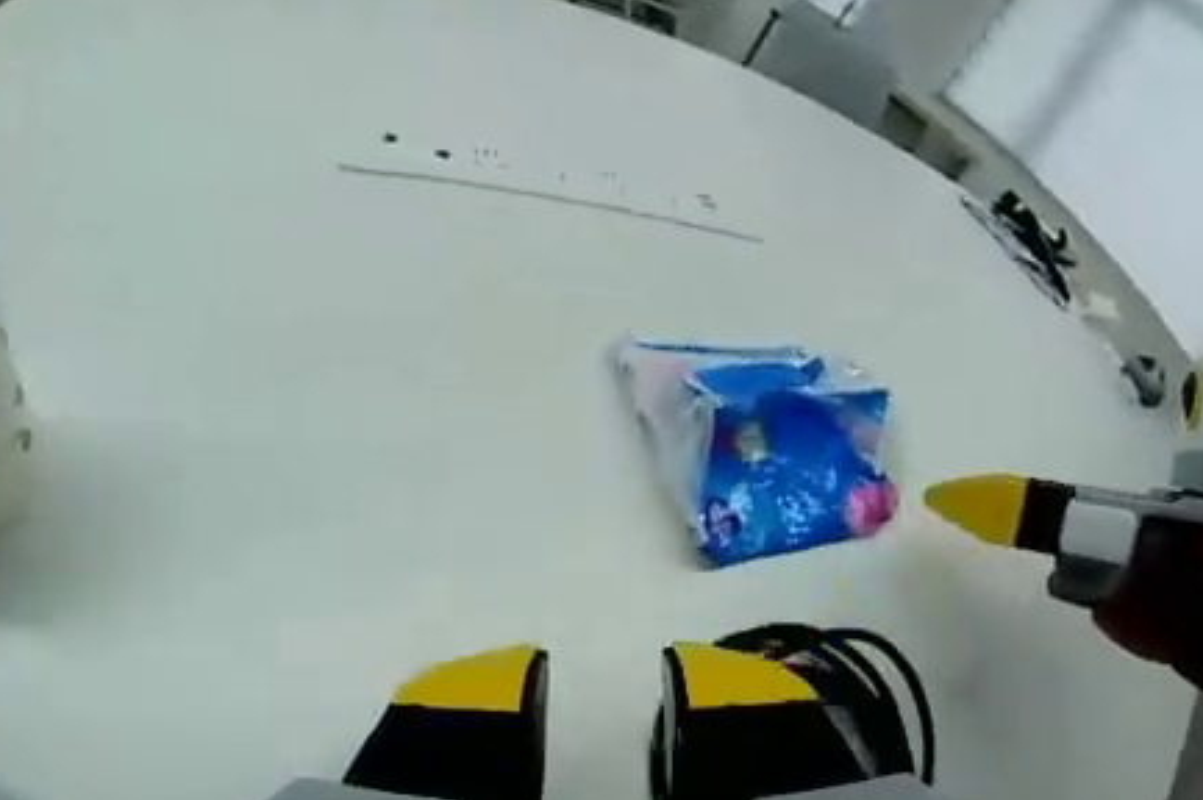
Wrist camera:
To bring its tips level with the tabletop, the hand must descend 0.054 m.
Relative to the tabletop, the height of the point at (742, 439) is 0.019 m.
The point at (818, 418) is 0.023 m above the tabletop.
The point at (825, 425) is 0.021 m above the tabletop.
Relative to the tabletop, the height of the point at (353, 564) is 0.000 m.
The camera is 0.170 m above the tabletop.
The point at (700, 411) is 0.028 m above the tabletop.
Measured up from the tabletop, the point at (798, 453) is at 0.016 m.
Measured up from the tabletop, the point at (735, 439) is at 0.020 m.
